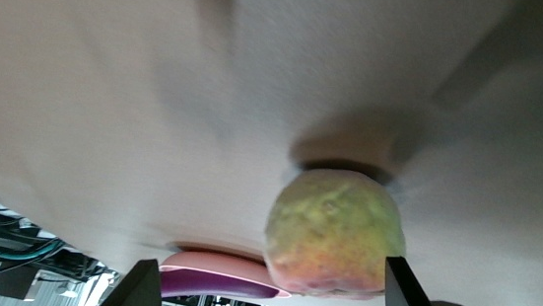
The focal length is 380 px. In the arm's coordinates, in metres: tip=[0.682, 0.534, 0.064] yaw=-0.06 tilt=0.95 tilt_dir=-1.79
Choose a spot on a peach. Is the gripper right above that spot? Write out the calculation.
Peach: at (335, 232)
Going straight down, the gripper lands at: (300, 137)
Gap right in the picture ~ 0.024 m
Gap up in the picture ~ -0.003 m
Picture right, in the arm's axes = (cos(yaw), sin(yaw)) = (cos(-0.06), sin(-0.06)) = (0.998, -0.060)
Picture up, in the arm's axes = (-sin(yaw), cos(yaw)) = (0.060, 0.998)
Move = gap right * picture right + gap up * picture up = 0.024 * (0.998, -0.060) + (-0.003) * (0.060, 0.998) = (0.024, -0.004) m
Target = tip + move = (0.682, 0.534) + (0.024, -0.004) = (0.706, 0.530) m
Length of the move = sqrt(0.024**2 + (-0.004)**2) = 0.024 m
Lined up (within 0.02 m)? 0.024 >= 0.02, so no
